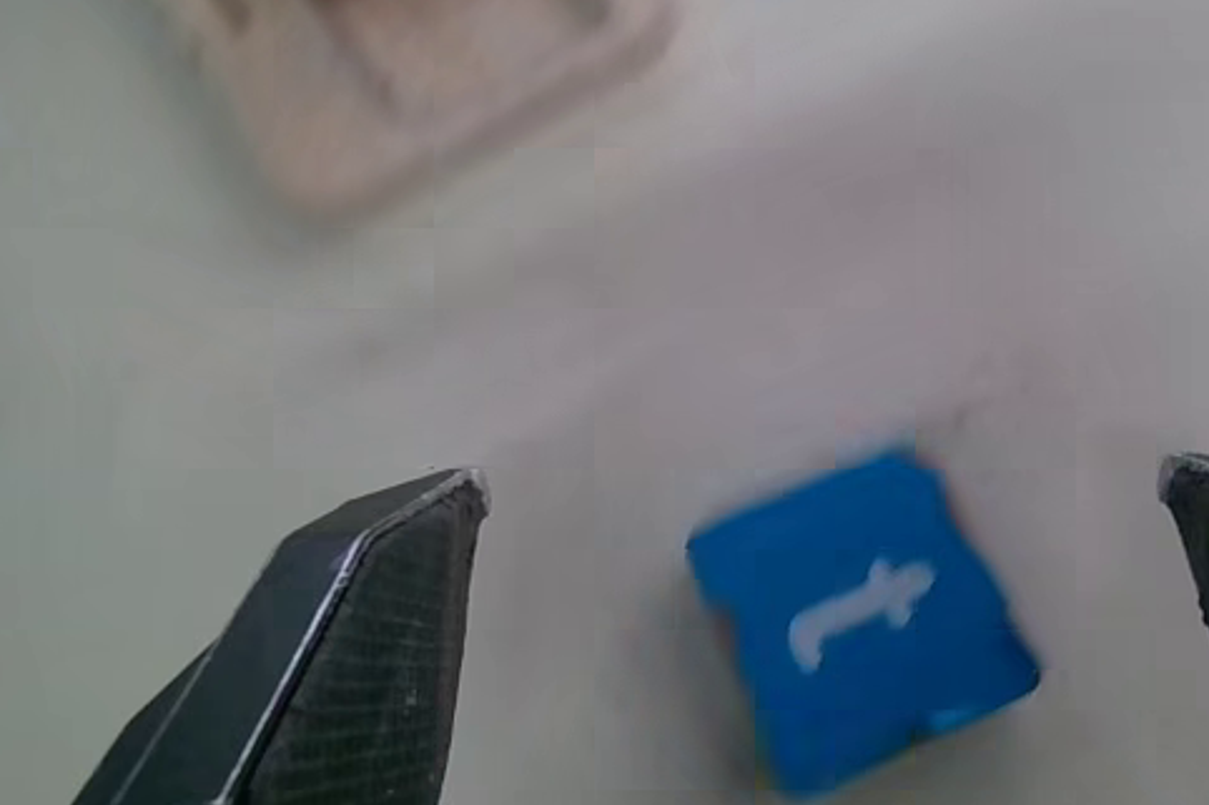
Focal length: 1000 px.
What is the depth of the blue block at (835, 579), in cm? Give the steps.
True size ≈ 2.9 cm
Endpoints: (793, 493), (915, 740)
Apparent size = √((915 − 793)² + (740 − 493)²) = 275 px
Distance = focal length × true size ÷ apparent size = 1000 × 2.9 ÷ 275 = 10.5 cm
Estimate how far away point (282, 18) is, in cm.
14.2
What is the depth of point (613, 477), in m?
0.122
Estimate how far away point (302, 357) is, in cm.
13.0
